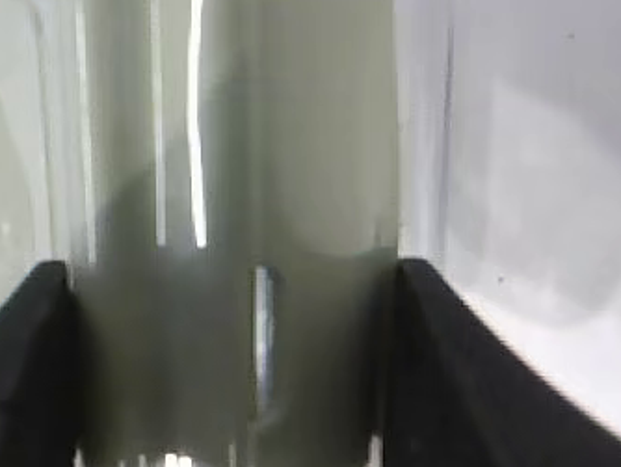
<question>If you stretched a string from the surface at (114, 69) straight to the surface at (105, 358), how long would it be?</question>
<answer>About 3cm</answer>
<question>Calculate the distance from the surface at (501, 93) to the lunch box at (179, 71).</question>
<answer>About 10cm</answer>
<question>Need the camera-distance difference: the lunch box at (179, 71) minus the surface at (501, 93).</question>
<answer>About -8cm</answer>
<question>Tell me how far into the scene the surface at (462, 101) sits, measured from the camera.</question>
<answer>About 18cm</answer>
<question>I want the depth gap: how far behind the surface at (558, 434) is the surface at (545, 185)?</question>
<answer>About 9cm</answer>
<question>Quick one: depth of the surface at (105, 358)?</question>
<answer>About 10cm</answer>
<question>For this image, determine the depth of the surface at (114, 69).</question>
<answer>About 9cm</answer>
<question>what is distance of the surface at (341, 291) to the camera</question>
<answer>About 10cm</answer>
